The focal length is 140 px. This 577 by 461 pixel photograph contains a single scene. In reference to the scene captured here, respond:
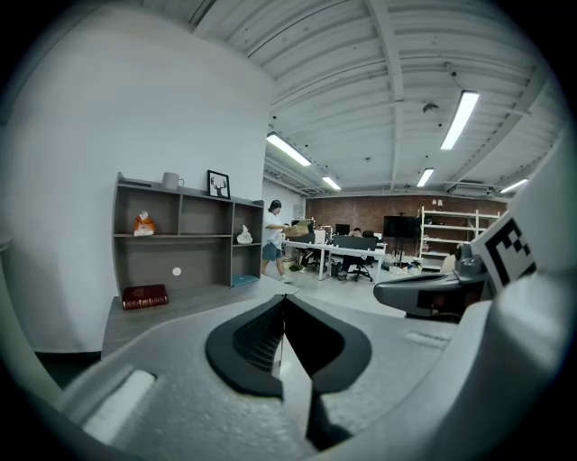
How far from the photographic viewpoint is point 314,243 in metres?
2.955

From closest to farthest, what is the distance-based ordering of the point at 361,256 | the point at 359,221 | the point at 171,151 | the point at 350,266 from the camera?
the point at 171,151, the point at 361,256, the point at 350,266, the point at 359,221

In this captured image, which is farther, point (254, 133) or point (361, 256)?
point (361, 256)

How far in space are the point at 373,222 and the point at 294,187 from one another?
127.15 inches

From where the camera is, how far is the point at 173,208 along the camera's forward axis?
2.035 ft

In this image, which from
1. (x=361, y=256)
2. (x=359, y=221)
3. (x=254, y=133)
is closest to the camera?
(x=254, y=133)

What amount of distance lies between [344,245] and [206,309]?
8.240 ft

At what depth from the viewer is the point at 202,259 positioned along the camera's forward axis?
770 millimetres

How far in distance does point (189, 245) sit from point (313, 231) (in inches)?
102.02

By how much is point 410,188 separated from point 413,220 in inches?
45.14

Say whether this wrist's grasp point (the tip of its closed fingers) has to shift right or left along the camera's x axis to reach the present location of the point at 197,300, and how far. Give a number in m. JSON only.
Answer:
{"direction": "left", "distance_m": 0.470}

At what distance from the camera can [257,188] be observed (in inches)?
43.03

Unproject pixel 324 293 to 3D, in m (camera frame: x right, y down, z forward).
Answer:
(0.662, 1.130, 2.201)

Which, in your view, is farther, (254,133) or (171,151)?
(254,133)

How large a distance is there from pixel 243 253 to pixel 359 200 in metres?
5.018

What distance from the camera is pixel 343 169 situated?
356.3 cm

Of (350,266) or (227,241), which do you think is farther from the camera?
(350,266)

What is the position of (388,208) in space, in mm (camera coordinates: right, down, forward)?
(3697, -733, 4245)

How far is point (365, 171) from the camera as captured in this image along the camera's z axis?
3.437 m

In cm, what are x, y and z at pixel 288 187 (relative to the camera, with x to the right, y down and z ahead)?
(10.0, -149.1, 482.9)

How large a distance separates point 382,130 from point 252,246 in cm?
273.7

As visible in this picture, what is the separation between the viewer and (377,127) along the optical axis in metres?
1.713

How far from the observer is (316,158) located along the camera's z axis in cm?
316.1

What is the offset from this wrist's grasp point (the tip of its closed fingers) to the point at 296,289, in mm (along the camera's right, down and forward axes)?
(58, 353, 750)

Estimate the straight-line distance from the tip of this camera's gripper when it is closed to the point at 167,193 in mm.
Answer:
739

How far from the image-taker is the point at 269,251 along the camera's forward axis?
2341 mm

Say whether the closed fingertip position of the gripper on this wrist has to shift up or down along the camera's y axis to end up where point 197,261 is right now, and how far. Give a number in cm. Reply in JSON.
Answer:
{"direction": "down", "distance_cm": 15.2}
